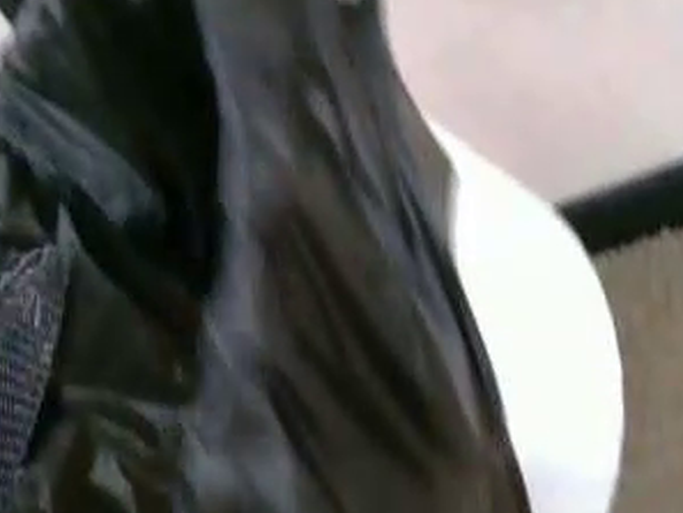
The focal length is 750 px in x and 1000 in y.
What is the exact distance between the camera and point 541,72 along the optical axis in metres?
0.569

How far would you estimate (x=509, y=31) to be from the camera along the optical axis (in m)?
0.550

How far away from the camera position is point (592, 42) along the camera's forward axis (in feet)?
1.800

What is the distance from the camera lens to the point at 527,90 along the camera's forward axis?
580mm

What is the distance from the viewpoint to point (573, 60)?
56.0 centimetres

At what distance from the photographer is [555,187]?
63.7cm

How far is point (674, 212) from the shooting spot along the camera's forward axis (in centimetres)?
63.5

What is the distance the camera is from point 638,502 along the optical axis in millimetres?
562

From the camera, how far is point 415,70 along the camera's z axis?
58.2cm
